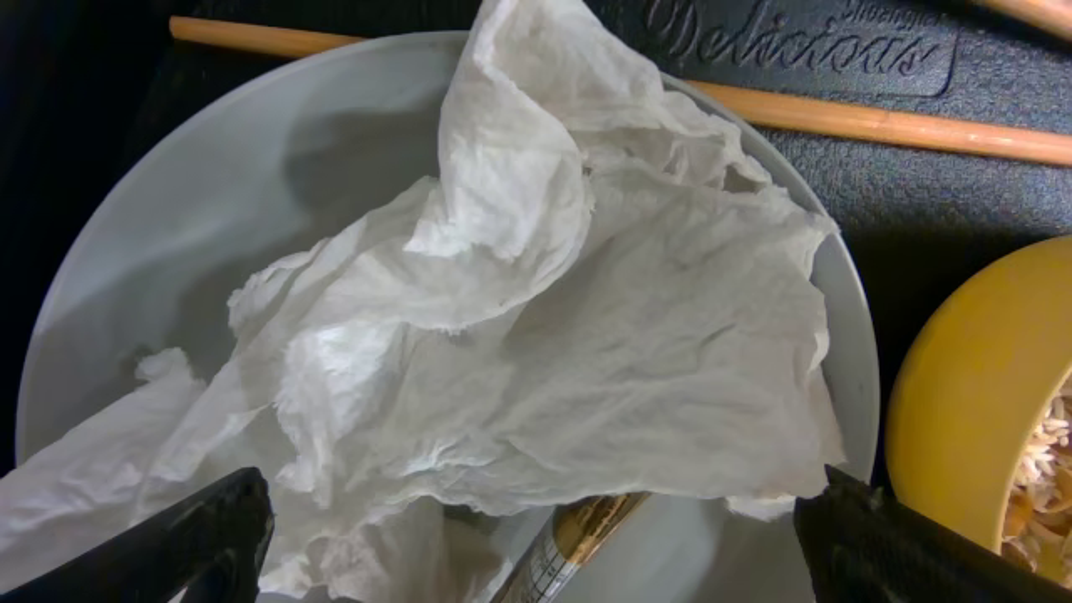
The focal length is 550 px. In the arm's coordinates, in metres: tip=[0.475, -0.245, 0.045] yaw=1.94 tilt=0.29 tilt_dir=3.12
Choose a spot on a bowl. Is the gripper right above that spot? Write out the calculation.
Bowl: pixel (989, 362)
Where the gripper would land: (531, 495)
Gap right in the picture ≈ 0.101 m
Gap up in the picture ≈ 0.017 m
Picture right, in the arm's axes = (cos(yaw), sin(yaw)) = (cos(1.94), sin(1.94)) = (-0.361, 0.933)
Picture up, in the arm's axes = (-sin(yaw), cos(yaw)) = (-0.933, -0.361)
Move = gap right × picture right + gap up × picture up = 0.101 × (-0.361, 0.933) + 0.017 × (-0.933, -0.361) = (-0.052, 0.088) m
New position = tip + move = (0.475, -0.245) + (-0.052, 0.088) = (0.423, -0.157) m
Length of the move = √((-0.052)² + 0.088²) = 0.102 m
Lined up (within 0.02 m)? 0.102 ≥ 0.02, so no
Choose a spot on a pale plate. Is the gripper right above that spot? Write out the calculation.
Pale plate: pixel (310, 144)
Where the gripper would land: (531, 495)
Gap right in the picture ≈ -0.041 m
Gap up in the picture ≈ 0.060 m
Picture right, in the arm's axes = (cos(yaw), sin(yaw)) = (cos(1.94), sin(1.94)) = (-0.361, 0.933)
Picture up, in the arm's axes = (-sin(yaw), cos(yaw)) = (-0.933, -0.361)
Move = gap right × picture right + gap up × picture up = -0.041 × (-0.361, 0.933) + 0.060 × (-0.933, -0.361) = (-0.041, -0.060) m
New position = tip + move = (0.475, -0.245) + (-0.041, -0.060) = (0.434, -0.305) m
Length of the move = √((-0.041)² + (-0.060)²) = 0.073 m
Lined up (within 0.02 m)? 0.073 ≥ 0.02, so no
